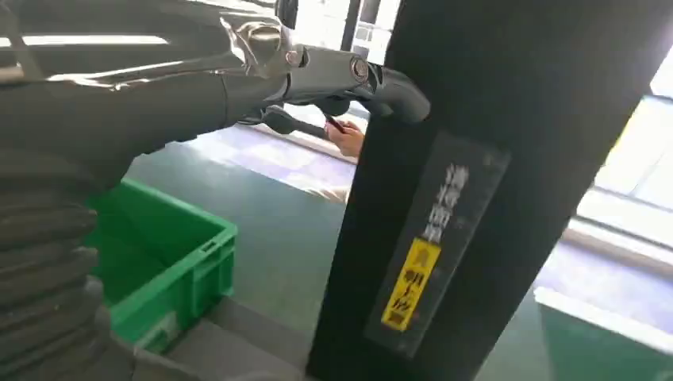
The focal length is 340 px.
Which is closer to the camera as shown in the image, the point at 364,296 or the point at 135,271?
the point at 364,296

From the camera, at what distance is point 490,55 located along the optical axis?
0.21 m

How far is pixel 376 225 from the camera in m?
0.28

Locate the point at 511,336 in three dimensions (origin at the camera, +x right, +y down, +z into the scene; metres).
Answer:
(0.263, 0.223, 0.522)

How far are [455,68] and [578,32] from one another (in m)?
0.07

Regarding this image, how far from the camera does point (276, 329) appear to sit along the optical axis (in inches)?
16.67

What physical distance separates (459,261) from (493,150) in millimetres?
88

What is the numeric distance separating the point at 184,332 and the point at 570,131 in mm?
419

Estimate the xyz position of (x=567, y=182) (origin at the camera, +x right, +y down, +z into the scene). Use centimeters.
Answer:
(14.2, -0.6, 21.2)

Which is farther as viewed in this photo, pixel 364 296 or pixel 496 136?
pixel 364 296

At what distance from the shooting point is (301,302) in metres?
0.48

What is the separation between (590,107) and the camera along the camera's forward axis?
19.5 centimetres

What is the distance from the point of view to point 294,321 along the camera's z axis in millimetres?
442

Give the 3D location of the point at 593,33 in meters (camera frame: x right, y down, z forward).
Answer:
(0.138, -0.087, 0.184)

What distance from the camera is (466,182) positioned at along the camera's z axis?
23.6 centimetres

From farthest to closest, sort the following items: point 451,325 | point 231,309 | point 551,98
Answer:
point 231,309 > point 451,325 > point 551,98

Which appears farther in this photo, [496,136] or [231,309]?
[231,309]

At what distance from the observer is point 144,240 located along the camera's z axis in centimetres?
49.6

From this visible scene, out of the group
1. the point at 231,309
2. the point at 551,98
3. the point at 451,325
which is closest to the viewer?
the point at 551,98

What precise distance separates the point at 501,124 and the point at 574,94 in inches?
1.61

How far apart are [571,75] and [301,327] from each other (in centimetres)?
38.8

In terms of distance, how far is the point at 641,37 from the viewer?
6.98 inches

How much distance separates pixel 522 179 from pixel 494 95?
0.06m
